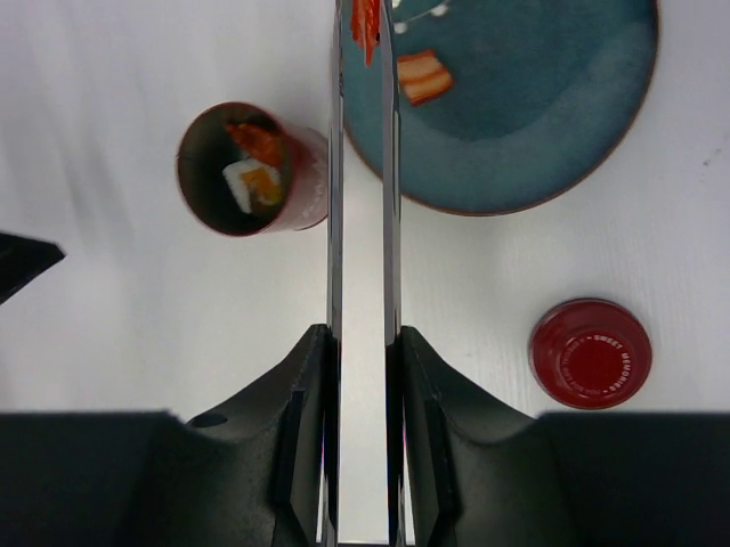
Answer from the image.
Question: What is the distance between the camera and the point at (487, 186)?
Answer: 0.321 metres

Question: how far away is the point at (260, 390) from the camera in this shot
Answer: 0.092 metres

Question: Measure the straight-line distance from the point at (422, 248) to the point at (186, 39).
Answer: 0.270 metres

Question: Please compare the point at (302, 367) and the point at (422, 248) and say which is nearer to the camera.
Answer: The point at (302, 367)

